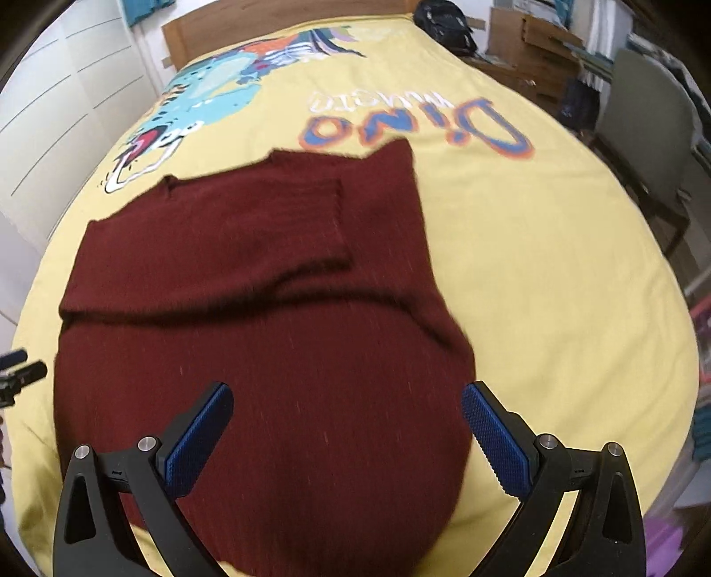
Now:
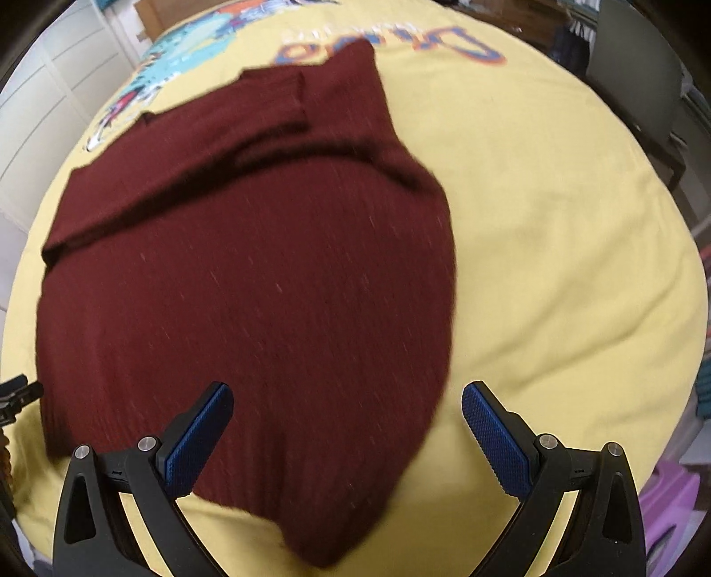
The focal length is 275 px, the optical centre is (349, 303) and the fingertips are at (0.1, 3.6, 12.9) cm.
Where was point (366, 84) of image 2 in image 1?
[406, 207]
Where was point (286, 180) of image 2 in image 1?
[329, 328]
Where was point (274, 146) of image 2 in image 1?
[315, 284]
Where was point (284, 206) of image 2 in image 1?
[328, 358]
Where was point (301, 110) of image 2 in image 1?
[343, 245]
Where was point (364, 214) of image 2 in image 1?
[402, 377]
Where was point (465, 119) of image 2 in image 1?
[497, 249]
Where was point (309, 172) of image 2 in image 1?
[350, 320]
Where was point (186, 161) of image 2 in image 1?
[221, 279]
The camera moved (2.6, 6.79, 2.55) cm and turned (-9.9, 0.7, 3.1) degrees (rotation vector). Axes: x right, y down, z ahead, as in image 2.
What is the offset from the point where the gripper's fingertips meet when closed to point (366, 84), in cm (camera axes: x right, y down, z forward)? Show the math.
Same point in image 1: (406, 207)
Lens distortion: too large to triangulate
Estimated depth: about 18.4 cm
Right of the camera: about 1.5 cm
Down from the camera: about -19.3 cm
From the fingertips = (right, down, depth) - fingertips = (1.5, -19.3, 18.4) - (0.1, 3.6, 12.9) = (1.4, -22.9, 5.5) cm
Between the fingers? no
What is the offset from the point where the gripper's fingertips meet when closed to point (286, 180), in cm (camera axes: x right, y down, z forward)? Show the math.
Same point in image 1: (329, 328)
Lens distortion: too large to triangulate
Estimated depth: about 17.2 cm
Right of the camera: about -4.3 cm
Down from the camera: about -8.4 cm
From the fingertips = (right, down, depth) - fingertips = (-4.3, -8.4, 17.2) - (0.1, 3.6, 12.9) = (-4.4, -12.0, 4.3) cm
Between the fingers? no
